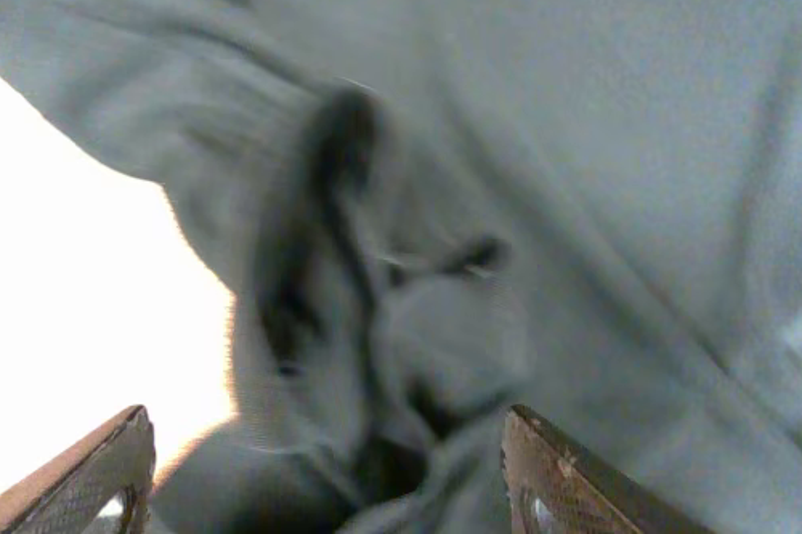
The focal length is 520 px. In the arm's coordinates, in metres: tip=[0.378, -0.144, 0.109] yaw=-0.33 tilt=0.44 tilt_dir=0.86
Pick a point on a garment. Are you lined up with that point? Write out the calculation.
Garment: pixel (605, 92)
Spot straight below the gripper: (279, 315)
Gap right in the image ≈ 0.146 m
Gap up in the image ≈ 0.099 m
Image right, in the arm's axes = (cos(yaw), sin(yaw)) = (cos(-0.33), sin(-0.33)) = (0.946, -0.324)
Image up, in the arm's axes = (-sin(yaw), cos(yaw)) = (0.324, 0.946)
Move = gap right · image right + gap up · image up = 0.146 · (0.946, -0.324) + 0.099 · (0.324, 0.946) = (0.170, 0.046) m
New position = tip + move = (0.378, -0.144) + (0.170, 0.046) = (0.548, -0.098) m
Length of the move = √(0.170² + 0.046²) = 0.176 m
Lined up (within 0.02 m)? 0.176 ≥ 0.02, so no
